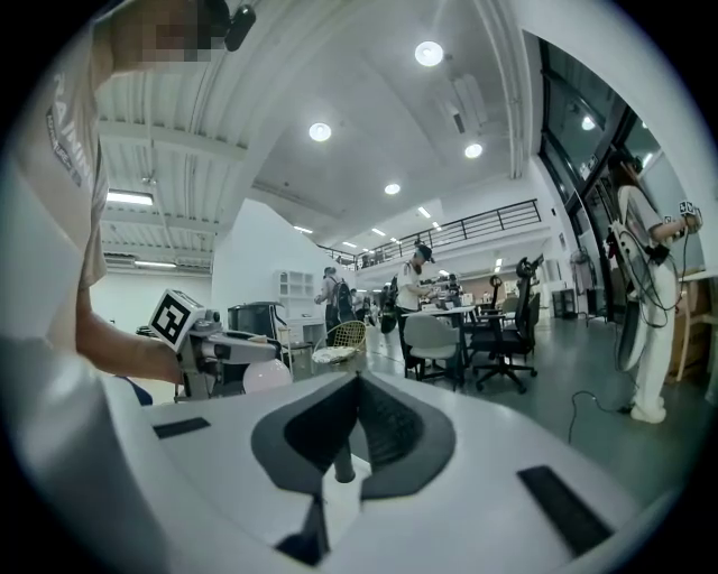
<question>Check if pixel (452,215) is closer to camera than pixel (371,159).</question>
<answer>no</answer>
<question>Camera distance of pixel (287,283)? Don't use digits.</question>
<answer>three hundred seventy centimetres</answer>
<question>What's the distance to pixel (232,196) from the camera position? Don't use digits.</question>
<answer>one hundred sixty-seven centimetres</answer>
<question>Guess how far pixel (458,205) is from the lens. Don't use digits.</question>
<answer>five hundred twenty-five centimetres</answer>
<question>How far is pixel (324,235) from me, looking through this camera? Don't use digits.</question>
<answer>eight hundred sixty-five centimetres</answer>
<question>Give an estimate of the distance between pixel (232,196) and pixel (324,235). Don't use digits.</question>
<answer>seven hundred seventeen centimetres</answer>
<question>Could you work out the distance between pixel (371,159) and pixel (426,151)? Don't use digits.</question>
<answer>one hundred seventy-five centimetres</answer>
